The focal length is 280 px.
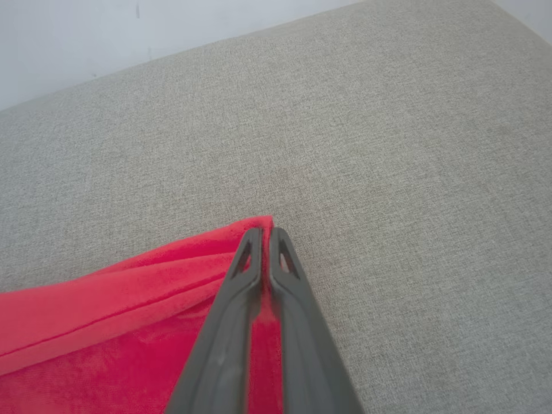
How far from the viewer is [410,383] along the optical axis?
5.45 inches

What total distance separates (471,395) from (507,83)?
23.1 centimetres

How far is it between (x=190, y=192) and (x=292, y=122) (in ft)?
0.314

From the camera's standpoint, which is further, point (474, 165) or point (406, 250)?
point (474, 165)

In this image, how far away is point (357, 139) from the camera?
0.207m

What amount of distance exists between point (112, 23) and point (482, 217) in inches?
20.36

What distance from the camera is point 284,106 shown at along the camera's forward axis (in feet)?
0.767

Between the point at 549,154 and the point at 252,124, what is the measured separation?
8.31 inches

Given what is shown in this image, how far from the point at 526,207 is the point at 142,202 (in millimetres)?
251

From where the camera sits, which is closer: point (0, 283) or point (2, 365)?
point (2, 365)

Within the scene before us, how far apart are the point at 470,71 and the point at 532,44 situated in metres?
0.085

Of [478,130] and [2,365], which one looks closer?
[2,365]

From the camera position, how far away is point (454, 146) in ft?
0.641

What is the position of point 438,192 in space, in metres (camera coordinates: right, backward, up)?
(0.103, -0.180, 0.009)

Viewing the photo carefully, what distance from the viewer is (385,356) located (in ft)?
0.472

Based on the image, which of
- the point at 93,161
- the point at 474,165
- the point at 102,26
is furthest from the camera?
the point at 102,26

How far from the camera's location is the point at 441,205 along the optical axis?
175 mm

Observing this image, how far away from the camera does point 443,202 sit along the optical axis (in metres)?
0.176

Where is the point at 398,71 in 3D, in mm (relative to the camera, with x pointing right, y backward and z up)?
(105, -242, 117)

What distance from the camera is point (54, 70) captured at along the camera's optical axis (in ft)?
1.454

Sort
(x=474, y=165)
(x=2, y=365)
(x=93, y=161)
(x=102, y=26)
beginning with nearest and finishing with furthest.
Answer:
(x=2, y=365) → (x=474, y=165) → (x=93, y=161) → (x=102, y=26)

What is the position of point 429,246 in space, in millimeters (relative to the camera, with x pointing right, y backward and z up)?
(89, -164, -23)

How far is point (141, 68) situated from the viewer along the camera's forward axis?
1.036 ft
